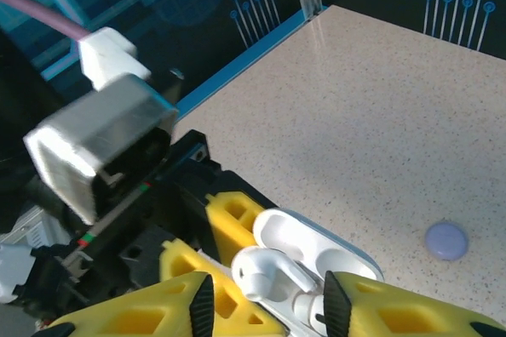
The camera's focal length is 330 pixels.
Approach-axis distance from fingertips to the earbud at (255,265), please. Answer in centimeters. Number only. 3.7
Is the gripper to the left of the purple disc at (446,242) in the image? Yes
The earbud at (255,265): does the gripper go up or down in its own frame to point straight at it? down
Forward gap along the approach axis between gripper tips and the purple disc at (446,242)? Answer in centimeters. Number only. 26.4
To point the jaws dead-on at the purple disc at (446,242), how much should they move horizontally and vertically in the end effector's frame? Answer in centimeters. 22.9 to the right and 20.1 down
